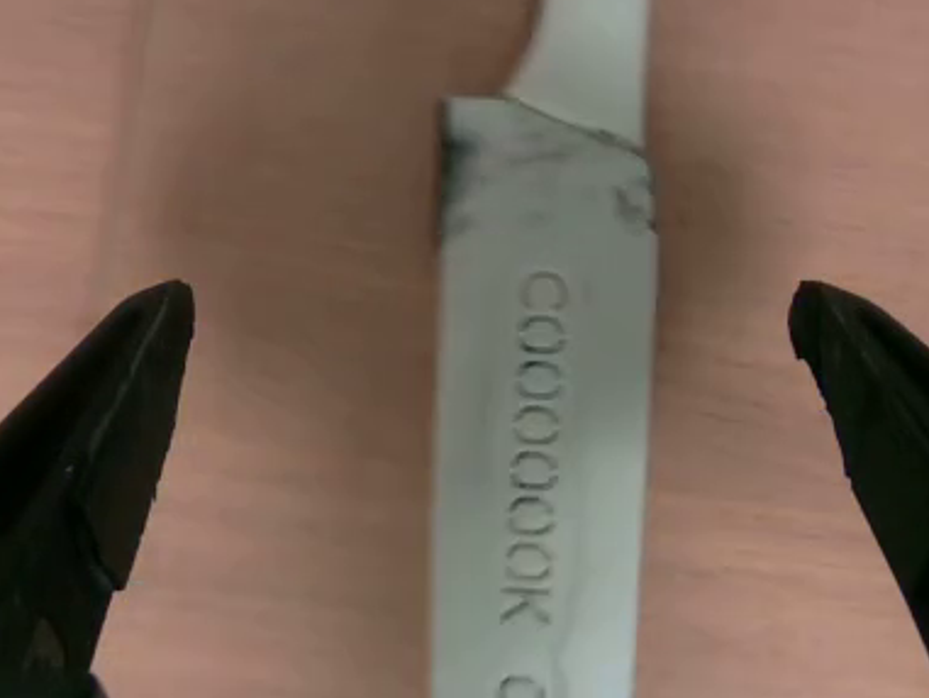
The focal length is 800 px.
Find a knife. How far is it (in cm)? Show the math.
Position in the image: (547, 179)
Edges: (442, 309), (652, 314)
Size in pixels = sqrt((652 - 442)^2 + (314 - 309)^2) = 210 px
Actual size: about 4.7 cm
Depth = focal length * actual size / size in pixels = 800 * 4.7 / 210 = 17.9 cm
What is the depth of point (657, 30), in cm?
19.8
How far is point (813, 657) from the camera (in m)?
0.183
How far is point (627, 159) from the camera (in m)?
0.181
